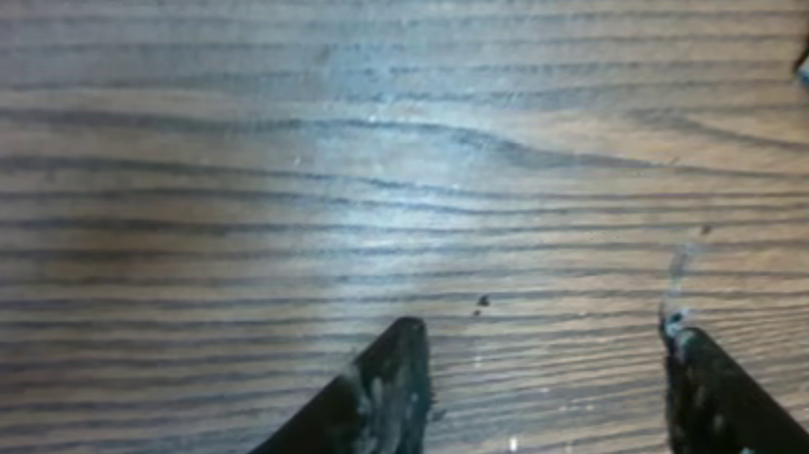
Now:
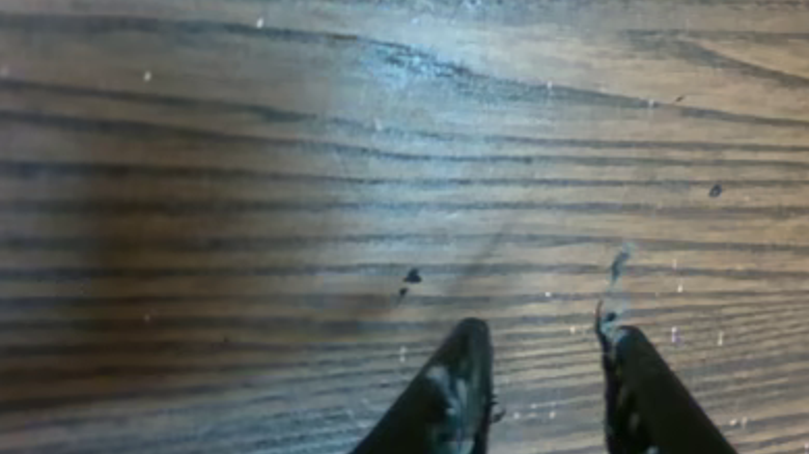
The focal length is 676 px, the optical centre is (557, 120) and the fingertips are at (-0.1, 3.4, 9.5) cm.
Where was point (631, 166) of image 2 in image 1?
[641, 213]
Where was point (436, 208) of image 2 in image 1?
[498, 249]
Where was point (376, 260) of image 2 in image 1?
[454, 290]
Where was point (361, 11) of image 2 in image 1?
[441, 106]
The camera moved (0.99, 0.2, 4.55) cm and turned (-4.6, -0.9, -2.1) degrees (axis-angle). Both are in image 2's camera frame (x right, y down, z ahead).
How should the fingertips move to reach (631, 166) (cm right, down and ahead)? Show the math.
Same point in image 1: (641, 213)
Lens distortion: small
Without the rotation = (641, 213) rotated by (4.6, 0.9, 2.1) degrees = (649, 162)
Parallax in x = 649 - 631 = 18 px
Pixels from centre = 649 - 557 = 92 px
Depth = (focal length * move right - pixels from centre * move ahead) / parallax = (676 * 0.99 - 92 * 4.55) / 18 = (669.24 - 418.6) / 18 = 250.64 / 18 = 13.9 cm
Right of the camera = (x - centre x) * depth / focal length = (631 - 557) * 13.9 / 676 = 1.5 cm
Down from the camera = (y - centre y) * depth / focal length = (166 - 120) * 13.9 / 676 = 0.9 cm
From the fingertips = (right, down, depth) - fingertips = (1.5, 0.9, 13.9) - (-0.1, 3.4, 9.5) = (1.6, -2.5, 4.4) cm
Between the fingers? no
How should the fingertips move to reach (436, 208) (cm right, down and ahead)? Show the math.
Same point in image 1: (498, 249)
Lens distortion: small
Without the rotation = (498, 249) rotated by (4.6, 0.9, 2.1) degrees = (506, 191)
Parallax in x = 506 - 436 = 70 px
Pixels from centre = 506 - 557 = -51 px
Depth = (focal length * move right - pixels from centre * move ahead) / parallax = (676 * 0.99 - (-51) * 4.55) / 70 = (669.24 - (-232.05)) / 70 = 901.29 / 70 = 12.9 cm
Right of the camera = (x - centre x) * depth / focal length = (436 - 557) * 12.9 / 676 = -2.3 cm
Down from the camera = (y - centre y) * depth / focal length = (208 - 120) * 12.9 / 676 = 1.7 cm
From the fingertips = (right, down, depth) - fingertips = (-2.3, 1.7, 12.9) - (-0.1, 3.4, 9.5) = (-2.2, -1.7, 3.4) cm
Between the fingers? no
